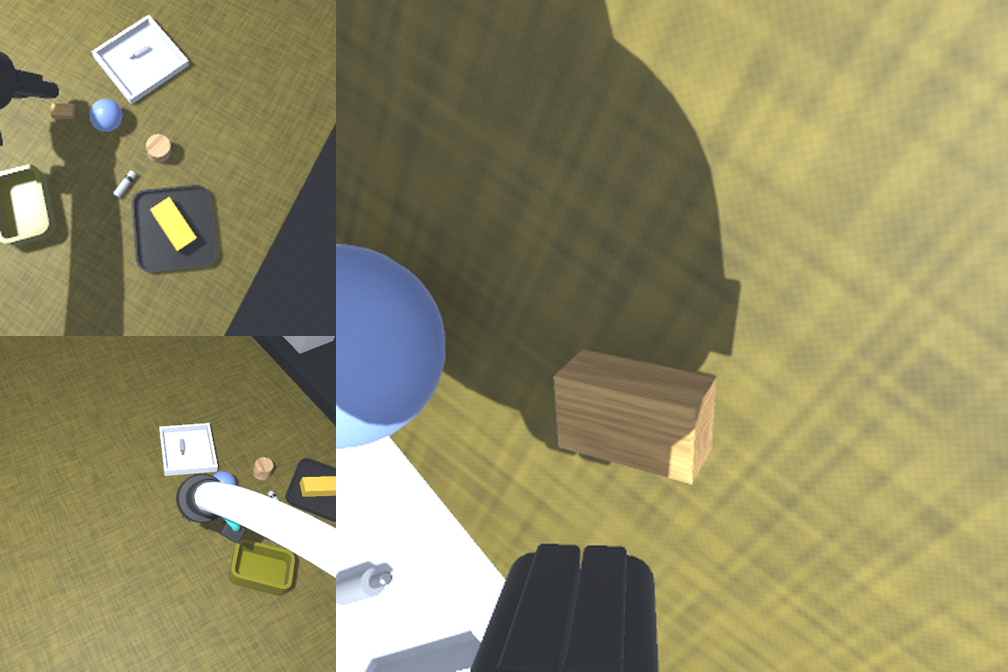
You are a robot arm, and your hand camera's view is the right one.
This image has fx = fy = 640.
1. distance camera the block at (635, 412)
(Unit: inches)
Estimated at 6.3 in.
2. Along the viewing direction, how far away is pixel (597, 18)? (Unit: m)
0.140 m from the camera.
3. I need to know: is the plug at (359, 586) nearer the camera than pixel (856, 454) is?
no
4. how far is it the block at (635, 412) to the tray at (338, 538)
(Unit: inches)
About 7.4 in.
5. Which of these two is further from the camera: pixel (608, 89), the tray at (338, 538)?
It would be the tray at (338, 538).
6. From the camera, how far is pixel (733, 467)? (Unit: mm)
About 179 mm from the camera.
